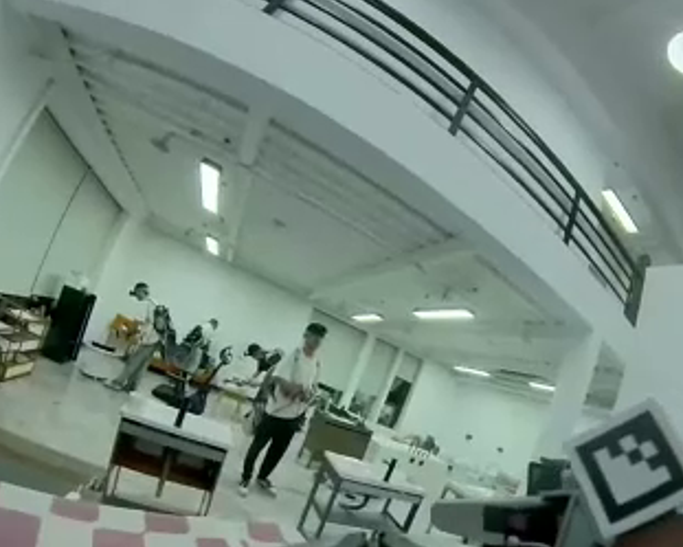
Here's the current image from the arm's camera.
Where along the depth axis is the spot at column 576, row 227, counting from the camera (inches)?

118.1

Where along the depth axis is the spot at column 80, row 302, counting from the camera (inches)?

163.2

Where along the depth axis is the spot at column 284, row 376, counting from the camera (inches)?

108.0

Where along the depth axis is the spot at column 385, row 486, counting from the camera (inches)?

70.6

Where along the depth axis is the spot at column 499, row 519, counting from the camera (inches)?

6.2

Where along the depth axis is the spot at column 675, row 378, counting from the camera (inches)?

90.1

